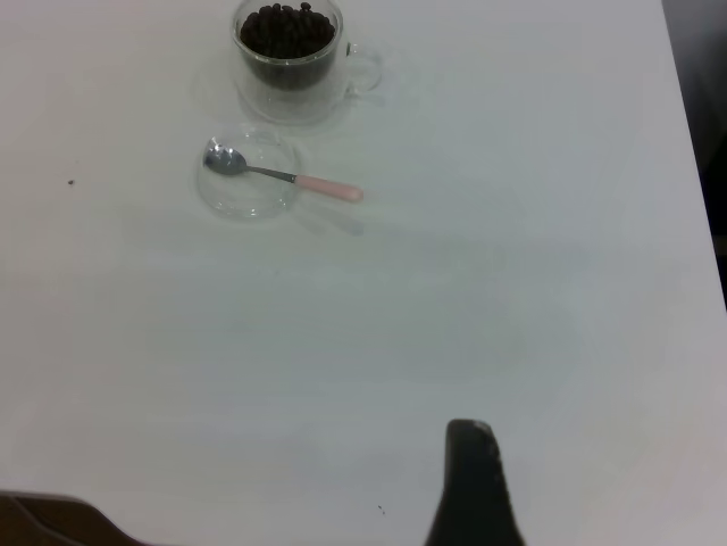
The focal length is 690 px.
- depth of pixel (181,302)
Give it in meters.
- The range from the camera to pixel (181,302) is 0.506 meters.
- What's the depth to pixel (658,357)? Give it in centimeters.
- From the lens, pixel (658,357) is about 49.4 centimeters away.
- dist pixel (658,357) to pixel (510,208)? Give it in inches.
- Taking depth into account, pixel (658,357) and pixel (510,208) are 6.1 inches apart.
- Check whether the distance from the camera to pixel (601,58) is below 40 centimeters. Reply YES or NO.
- NO
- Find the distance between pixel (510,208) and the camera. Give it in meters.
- The range from the camera to pixel (510,208) is 0.553 meters.
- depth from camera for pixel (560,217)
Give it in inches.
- Relative to the camera, pixel (560,217) sits at a depth of 21.7 inches.
